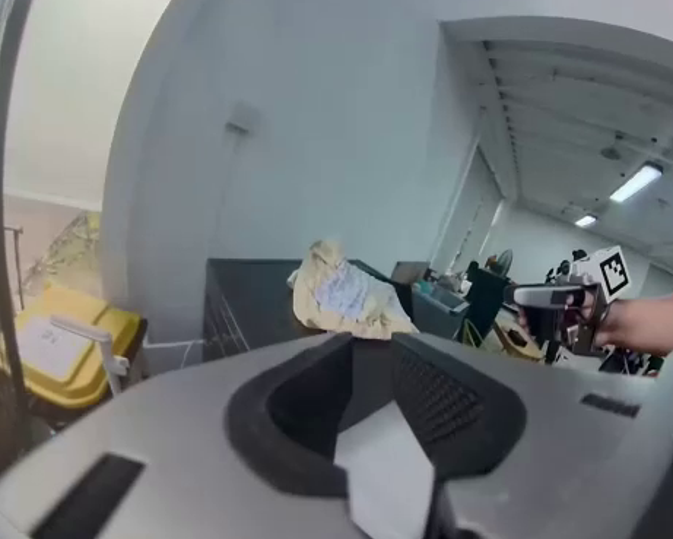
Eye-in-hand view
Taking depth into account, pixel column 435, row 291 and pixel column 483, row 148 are 2.03 m apart.
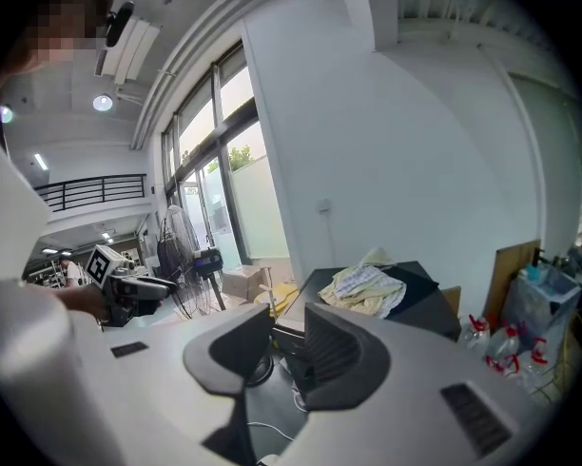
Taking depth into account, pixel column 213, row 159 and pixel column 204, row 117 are 0.95 m apart.
